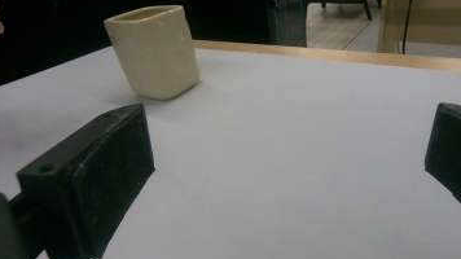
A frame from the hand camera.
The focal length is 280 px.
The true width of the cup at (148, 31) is 9.5 centimeters.
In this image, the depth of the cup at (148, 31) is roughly 33.0 centimeters.
